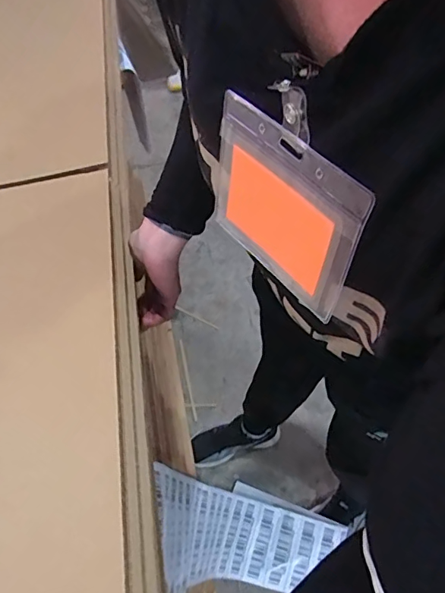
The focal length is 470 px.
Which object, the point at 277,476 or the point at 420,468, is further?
the point at 277,476

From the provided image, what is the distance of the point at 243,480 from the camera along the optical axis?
120.9 cm

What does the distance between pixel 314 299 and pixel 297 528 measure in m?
0.95

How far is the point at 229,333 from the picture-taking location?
1.47 meters

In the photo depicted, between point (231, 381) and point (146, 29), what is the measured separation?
1409 mm

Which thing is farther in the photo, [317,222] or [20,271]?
[20,271]

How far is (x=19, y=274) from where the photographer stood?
553mm

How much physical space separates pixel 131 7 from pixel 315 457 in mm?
1662

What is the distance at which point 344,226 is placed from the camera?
0.682 feet

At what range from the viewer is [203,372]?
55.27 inches

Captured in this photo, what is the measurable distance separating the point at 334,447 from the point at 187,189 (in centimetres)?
48.7

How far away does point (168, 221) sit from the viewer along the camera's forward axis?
533 millimetres

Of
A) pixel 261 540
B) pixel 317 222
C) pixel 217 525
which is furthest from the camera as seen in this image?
pixel 261 540

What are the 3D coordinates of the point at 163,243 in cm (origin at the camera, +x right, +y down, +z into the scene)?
(-6.6, -6.0, 53.7)

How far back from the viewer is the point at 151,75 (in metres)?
2.04

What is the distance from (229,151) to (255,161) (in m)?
0.02

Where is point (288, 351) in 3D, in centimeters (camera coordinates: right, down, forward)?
(16.6, 13.9, 119.7)

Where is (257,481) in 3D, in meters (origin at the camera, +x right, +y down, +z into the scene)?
(0.088, 0.472, 1.213)

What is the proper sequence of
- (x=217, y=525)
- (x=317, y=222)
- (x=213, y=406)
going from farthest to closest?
(x=213, y=406), (x=217, y=525), (x=317, y=222)

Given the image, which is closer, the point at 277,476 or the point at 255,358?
the point at 277,476

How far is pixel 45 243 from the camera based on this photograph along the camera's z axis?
56.9 cm

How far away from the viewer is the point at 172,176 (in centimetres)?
52.6

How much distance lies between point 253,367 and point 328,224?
1.17 meters
